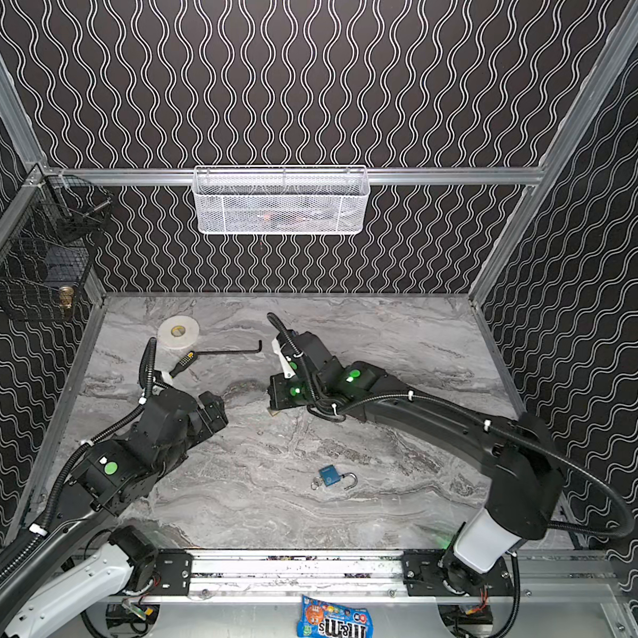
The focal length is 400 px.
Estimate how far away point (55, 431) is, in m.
0.99
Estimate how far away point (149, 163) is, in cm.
95.4
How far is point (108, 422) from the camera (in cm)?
95.7
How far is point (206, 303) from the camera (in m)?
1.20
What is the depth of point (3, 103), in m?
0.80
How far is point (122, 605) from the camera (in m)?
0.72
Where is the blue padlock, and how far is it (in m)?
(329, 475), 0.868 m
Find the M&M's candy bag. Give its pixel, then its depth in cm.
(317, 618), 70.1 cm
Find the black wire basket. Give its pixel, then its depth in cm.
(39, 266), 95.6 cm
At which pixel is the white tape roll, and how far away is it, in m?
(176, 332), 1.131 m
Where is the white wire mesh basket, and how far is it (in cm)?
(277, 200), 61.5 cm
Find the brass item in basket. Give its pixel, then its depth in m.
(66, 293), 0.821 m
